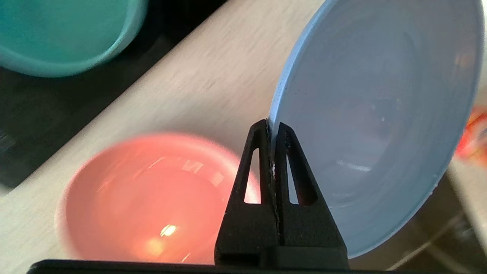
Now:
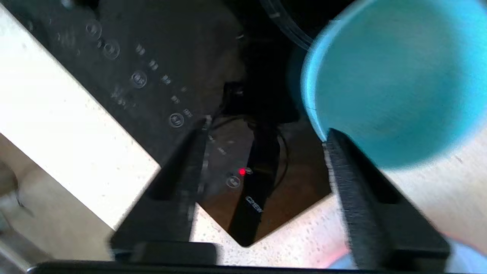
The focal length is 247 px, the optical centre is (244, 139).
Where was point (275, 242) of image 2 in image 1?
[48, 193]
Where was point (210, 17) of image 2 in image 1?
out of view
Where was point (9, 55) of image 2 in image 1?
out of view
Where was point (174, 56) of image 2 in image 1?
out of view
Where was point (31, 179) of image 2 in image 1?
out of view
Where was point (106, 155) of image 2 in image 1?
out of view
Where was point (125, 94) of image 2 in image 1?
out of view
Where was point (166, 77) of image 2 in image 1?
out of view
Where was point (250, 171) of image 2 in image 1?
out of view
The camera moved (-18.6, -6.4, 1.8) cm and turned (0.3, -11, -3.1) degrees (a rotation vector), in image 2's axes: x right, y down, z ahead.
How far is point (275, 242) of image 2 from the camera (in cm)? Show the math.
Match in image 1: (48, 193)
Lens distortion: small
Corrected for the turn = (48, 193) rotated by (-0.3, 11, 3.1) degrees = (113, 180)
Parallax in x = 113 - 275 = -162 px
Pixels from centre = 113 - 244 = -131 px
Depth = (focal length · move right - pixels from centre · move ahead) / parallax = (247 · (-18.6) - (-131) · 1.8) / (-162) = (-4594.2 - (-235.8)) / (-162) = -4358.4 / (-162) = 26.9 cm
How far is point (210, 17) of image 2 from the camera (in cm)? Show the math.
Match in image 1: out of view, so can't triangulate
Depth by eye ≈ 19.1 cm
